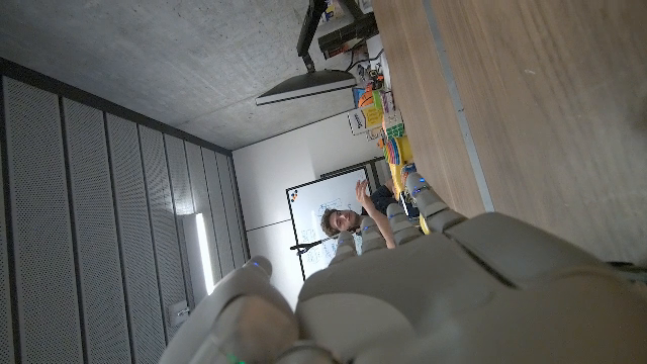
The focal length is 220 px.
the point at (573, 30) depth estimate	0.112 metres
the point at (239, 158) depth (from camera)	2.505 metres
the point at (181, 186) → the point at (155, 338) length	0.955 metres
